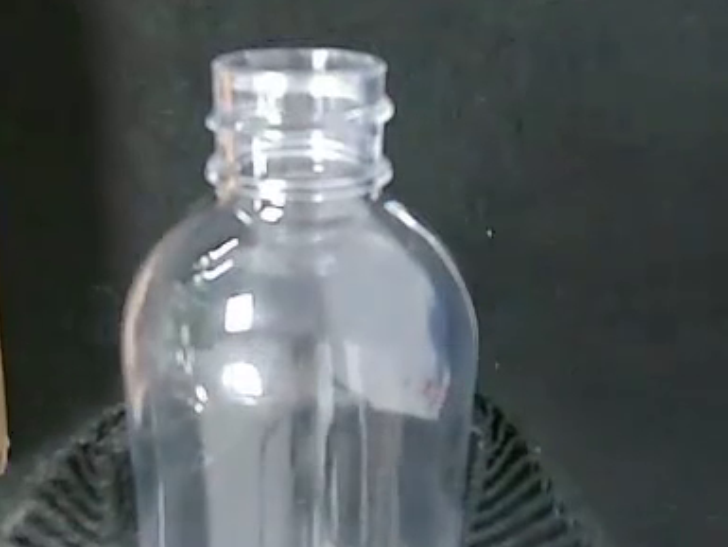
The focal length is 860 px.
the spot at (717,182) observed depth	204 mm
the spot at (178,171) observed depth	206 mm
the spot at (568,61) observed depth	207 mm
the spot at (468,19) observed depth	208 mm
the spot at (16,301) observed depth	204 mm
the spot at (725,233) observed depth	203 mm
